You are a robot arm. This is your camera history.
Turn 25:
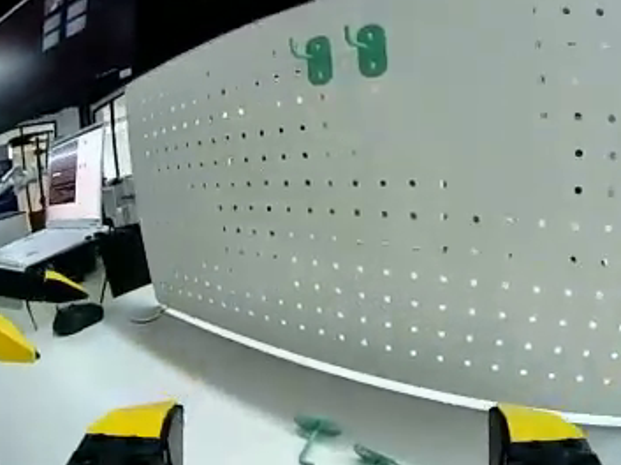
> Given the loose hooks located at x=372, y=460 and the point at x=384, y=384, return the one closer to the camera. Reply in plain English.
Looking at the loose hooks located at x=372, y=460 and the point at x=384, y=384, what sits nearer the lens is the loose hooks located at x=372, y=460.
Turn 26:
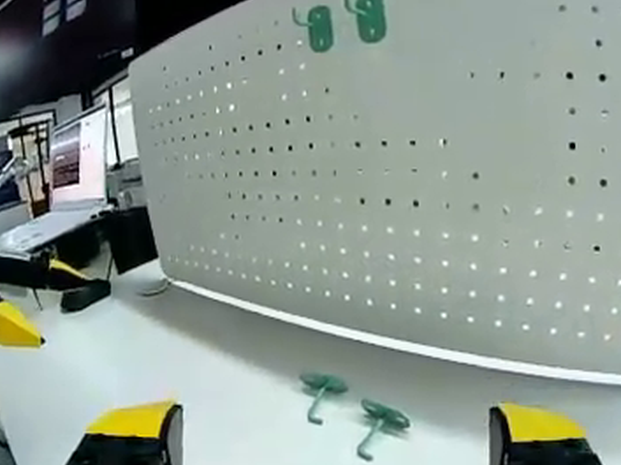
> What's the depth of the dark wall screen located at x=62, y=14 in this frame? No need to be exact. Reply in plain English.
The estimated depth of the dark wall screen located at x=62, y=14 from the camera is 61 cm.
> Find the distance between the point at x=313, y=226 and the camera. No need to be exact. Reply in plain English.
The range from the camera to the point at x=313, y=226 is 38 cm.
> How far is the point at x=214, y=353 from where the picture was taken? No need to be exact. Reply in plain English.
Seen from the camera, the point at x=214, y=353 lies at a depth of 39 cm.
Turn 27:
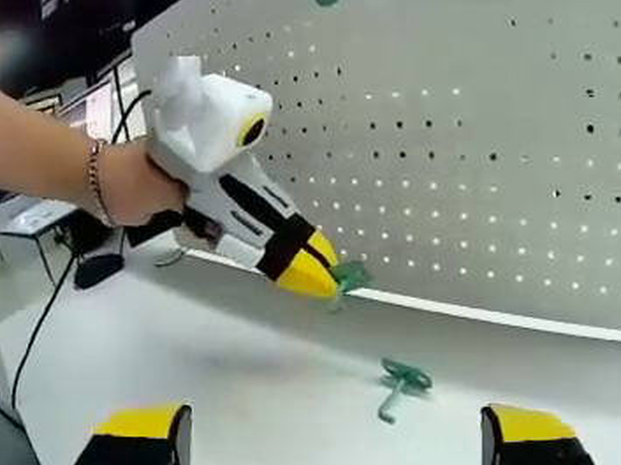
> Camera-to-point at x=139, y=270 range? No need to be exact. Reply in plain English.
The camera sees the point at x=139, y=270 at a depth of 57 cm.
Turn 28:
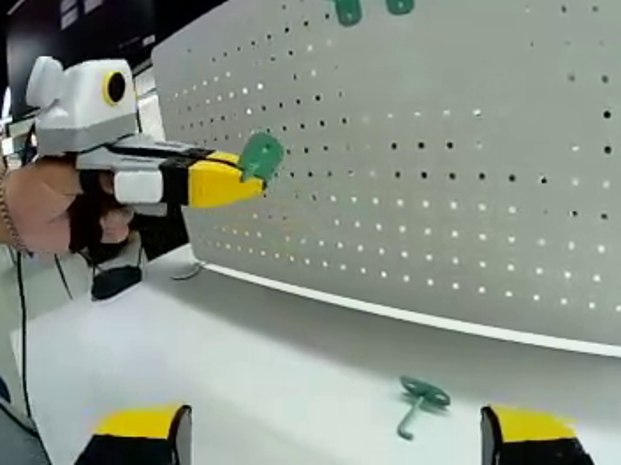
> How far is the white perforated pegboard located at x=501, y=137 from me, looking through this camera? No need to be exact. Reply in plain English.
The white perforated pegboard located at x=501, y=137 has a depth from the camera of 25 cm.
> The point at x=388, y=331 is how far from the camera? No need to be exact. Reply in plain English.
From where the picture was taken, the point at x=388, y=331 is about 36 cm away.
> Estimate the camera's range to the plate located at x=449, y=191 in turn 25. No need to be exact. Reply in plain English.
The camera sees the plate located at x=449, y=191 in turn 25 at a depth of 27 cm.
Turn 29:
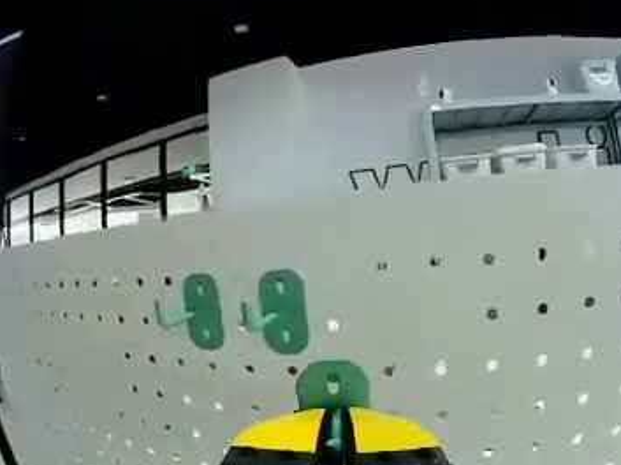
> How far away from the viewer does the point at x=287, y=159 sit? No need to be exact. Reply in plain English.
The depth of the point at x=287, y=159 is 272 cm.
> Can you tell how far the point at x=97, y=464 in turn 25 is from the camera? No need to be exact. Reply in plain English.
In camera coordinates, the point at x=97, y=464 in turn 25 has a depth of 6 cm.
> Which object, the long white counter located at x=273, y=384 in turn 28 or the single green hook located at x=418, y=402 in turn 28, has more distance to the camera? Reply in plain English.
Between the single green hook located at x=418, y=402 in turn 28 and the long white counter located at x=273, y=384 in turn 28, the one that lies farther from the camera is the long white counter.
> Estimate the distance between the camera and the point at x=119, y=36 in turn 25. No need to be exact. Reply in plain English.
Relative to the camera, the point at x=119, y=36 in turn 25 sits at a depth of 60 cm.
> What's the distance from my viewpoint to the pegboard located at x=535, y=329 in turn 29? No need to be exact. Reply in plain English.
The pegboard located at x=535, y=329 in turn 29 lies at roughly 15 cm from the camera.
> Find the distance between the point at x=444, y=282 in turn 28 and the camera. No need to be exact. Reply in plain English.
The point at x=444, y=282 in turn 28 is at a depth of 33 cm.
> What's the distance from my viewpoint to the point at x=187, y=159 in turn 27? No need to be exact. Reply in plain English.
The depth of the point at x=187, y=159 in turn 27 is 23 cm.
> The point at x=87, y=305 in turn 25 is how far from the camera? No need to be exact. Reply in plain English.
The z-distance from the camera to the point at x=87, y=305 in turn 25 is 56 cm.
